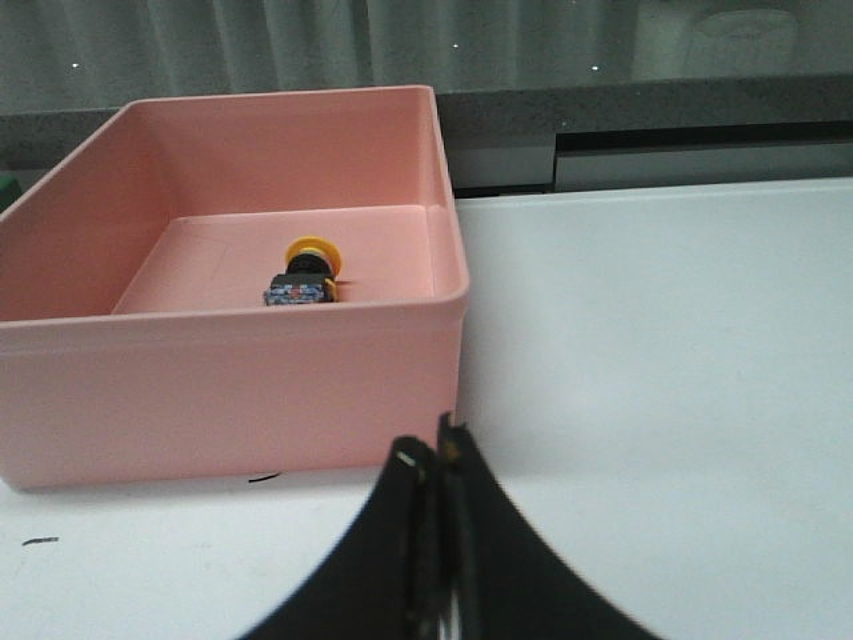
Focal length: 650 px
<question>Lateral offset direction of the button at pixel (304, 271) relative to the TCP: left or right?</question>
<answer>Left</answer>
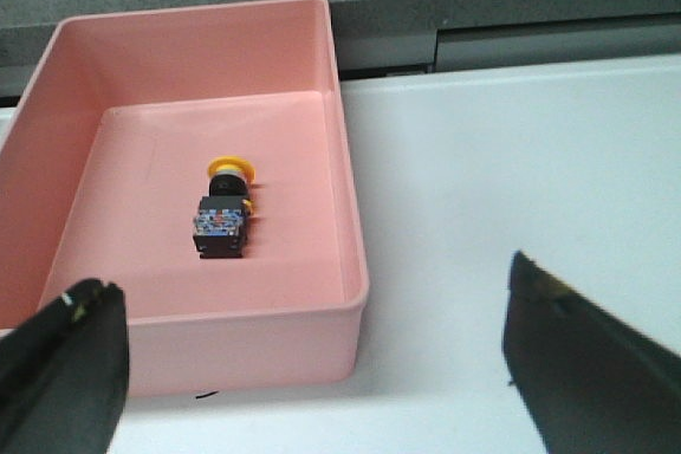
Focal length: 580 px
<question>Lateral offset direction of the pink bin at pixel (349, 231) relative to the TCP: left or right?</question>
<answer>Right</answer>
